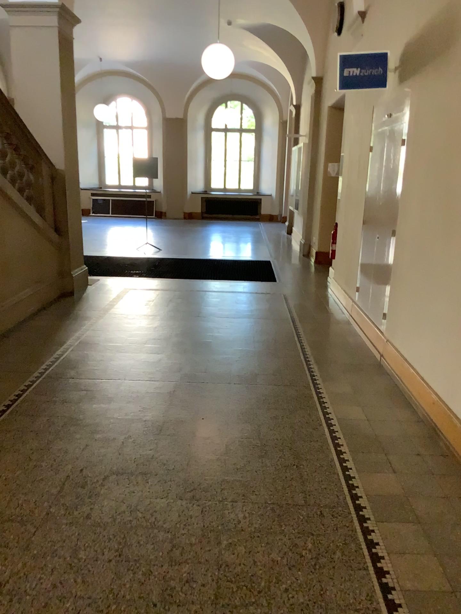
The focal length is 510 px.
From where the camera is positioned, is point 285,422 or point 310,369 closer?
point 285,422

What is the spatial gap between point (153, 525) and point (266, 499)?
1.82ft

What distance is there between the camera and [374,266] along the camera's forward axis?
183 inches

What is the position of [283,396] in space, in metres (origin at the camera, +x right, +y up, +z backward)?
(0.38, -0.68, -3.64)

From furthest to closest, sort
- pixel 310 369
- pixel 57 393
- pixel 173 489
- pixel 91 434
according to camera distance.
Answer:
1. pixel 310 369
2. pixel 57 393
3. pixel 91 434
4. pixel 173 489

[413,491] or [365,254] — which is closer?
[413,491]

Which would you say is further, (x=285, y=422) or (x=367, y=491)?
(x=285, y=422)

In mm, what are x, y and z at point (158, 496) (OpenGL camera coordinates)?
(-342, -946, -2457)

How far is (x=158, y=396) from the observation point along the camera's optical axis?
11.7 ft

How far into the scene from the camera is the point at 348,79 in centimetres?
444

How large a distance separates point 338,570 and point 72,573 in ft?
3.42

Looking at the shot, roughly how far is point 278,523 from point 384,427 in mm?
1199

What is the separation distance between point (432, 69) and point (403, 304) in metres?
1.63

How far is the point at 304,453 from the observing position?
287 centimetres

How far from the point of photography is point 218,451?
2.88 metres

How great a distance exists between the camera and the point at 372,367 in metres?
4.23

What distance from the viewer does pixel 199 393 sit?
12.0 feet

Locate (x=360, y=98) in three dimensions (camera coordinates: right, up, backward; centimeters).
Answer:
(115, 179, -451)

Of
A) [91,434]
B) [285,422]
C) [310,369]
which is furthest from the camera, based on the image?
[310,369]

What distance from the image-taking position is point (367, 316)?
15.2ft

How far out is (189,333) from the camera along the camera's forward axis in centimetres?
480

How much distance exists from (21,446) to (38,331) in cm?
204

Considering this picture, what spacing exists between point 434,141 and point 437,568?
2.69 metres
